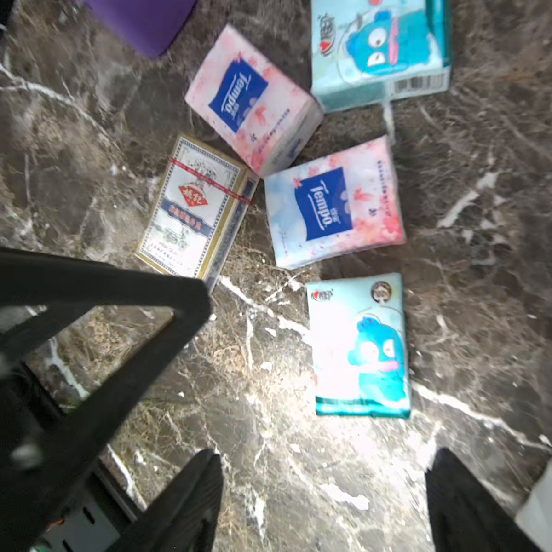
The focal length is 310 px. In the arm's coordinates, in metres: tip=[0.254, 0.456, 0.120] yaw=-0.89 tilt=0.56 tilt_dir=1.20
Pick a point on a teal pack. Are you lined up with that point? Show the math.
Teal pack: at (356, 309)
Spot straight below the gripper: (363, 387)
Gap right in the picture ≈ -0.003 m
Gap up in the picture ≈ 0.040 m
Picture right, in the arm's axes = (cos(yaw), sin(yaw)) = (cos(-0.89), sin(-0.89)) = (0.629, -0.777)
Picture up, in the arm's axes = (-sin(yaw), cos(yaw)) = (0.777, 0.629)
Move = gap right × picture right + gap up × picture up = -0.003 × (0.629, -0.777) + 0.040 × (0.777, 0.629) = (0.029, 0.027) m
New position = tip + move = (0.254, 0.456) + (0.029, 0.027) = (0.283, 0.483) m
Length of the move = √(0.029² + 0.027²) = 0.040 m
Lined up (within 0.02 m)? 0.040 ≥ 0.02, so no
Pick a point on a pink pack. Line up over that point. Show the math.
Pink pack: at (255, 106)
Spot straight below the gripper: (363, 387)
Gap right in the picture ≈ -0.062 m
Gap up in the picture ≈ 0.148 m
Picture right, in the arm's axes = (cos(yaw), sin(yaw)) = (cos(-0.89), sin(-0.89)) = (0.629, -0.777)
Picture up, in the arm's axes = (-sin(yaw), cos(yaw)) = (0.777, 0.629)
Move = gap right × picture right + gap up × picture up = -0.062 × (0.629, -0.777) + 0.148 × (0.777, 0.629) = (0.076, 0.141) m
New position = tip + move = (0.254, 0.456) + (0.076, 0.141) = (0.330, 0.597) m
Length of the move = √(0.076² + 0.141²) = 0.160 m
Lined up already (within 0.02 m)? 0.160 ≥ 0.02, so no
